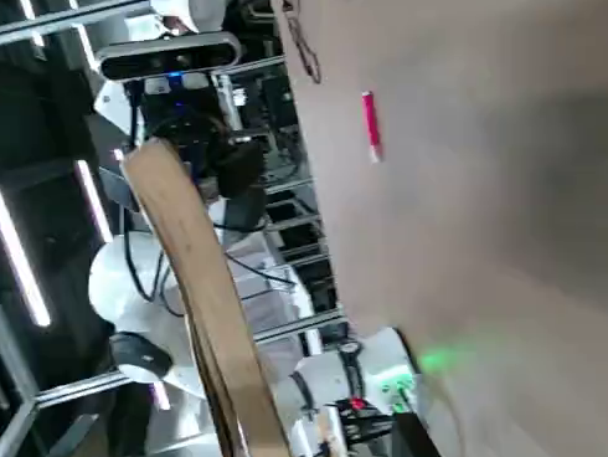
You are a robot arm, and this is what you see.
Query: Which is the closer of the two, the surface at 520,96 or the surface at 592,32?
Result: Between the surface at 592,32 and the surface at 520,96, the nearer to the camera turns out to be the surface at 592,32.
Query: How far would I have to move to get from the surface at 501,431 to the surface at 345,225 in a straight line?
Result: A straight line from the surface at 501,431 to the surface at 345,225 would be 71.3 cm long.
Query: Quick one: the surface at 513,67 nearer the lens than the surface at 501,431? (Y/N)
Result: Y
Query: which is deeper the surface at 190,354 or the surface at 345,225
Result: Between the surface at 190,354 and the surface at 345,225, the object deeper in the scene is the surface at 345,225.
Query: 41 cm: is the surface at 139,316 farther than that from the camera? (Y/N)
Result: Y
